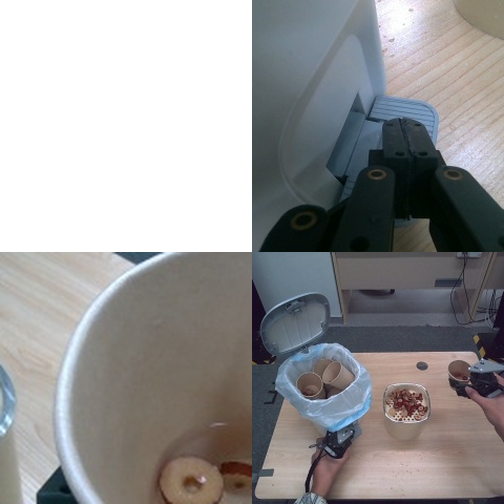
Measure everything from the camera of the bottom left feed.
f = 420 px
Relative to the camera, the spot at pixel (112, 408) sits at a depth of 9 cm.
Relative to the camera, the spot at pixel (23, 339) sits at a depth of 41 cm.
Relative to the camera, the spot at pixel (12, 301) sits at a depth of 45 cm.
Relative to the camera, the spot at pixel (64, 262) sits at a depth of 51 cm.
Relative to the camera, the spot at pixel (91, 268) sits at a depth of 51 cm.
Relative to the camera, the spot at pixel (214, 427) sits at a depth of 15 cm.
